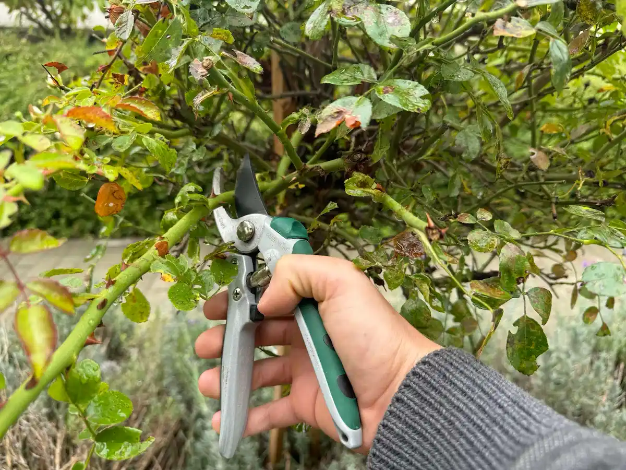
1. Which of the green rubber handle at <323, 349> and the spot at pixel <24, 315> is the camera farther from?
green rubber handle at <323, 349>
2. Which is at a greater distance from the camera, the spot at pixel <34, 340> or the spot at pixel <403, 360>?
spot at pixel <403, 360>
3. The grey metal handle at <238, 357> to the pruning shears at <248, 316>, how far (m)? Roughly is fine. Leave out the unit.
0.03
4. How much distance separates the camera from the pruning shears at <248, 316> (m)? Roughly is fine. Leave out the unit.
0.42
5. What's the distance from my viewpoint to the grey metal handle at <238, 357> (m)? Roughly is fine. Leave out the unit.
0.42
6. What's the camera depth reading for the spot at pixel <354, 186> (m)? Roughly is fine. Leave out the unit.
0.33
